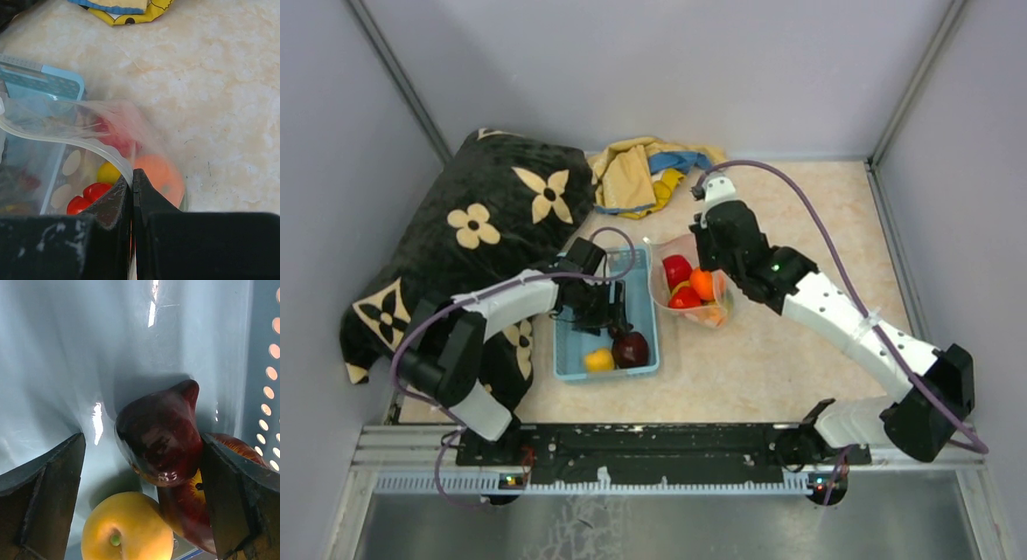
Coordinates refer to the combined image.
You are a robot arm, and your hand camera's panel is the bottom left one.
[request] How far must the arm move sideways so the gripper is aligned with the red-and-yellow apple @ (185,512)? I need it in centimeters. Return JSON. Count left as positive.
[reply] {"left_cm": -2.6}
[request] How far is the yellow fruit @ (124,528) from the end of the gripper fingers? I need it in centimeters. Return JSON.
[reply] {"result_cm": 5.6}
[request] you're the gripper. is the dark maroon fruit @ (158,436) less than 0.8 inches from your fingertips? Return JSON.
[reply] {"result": false}
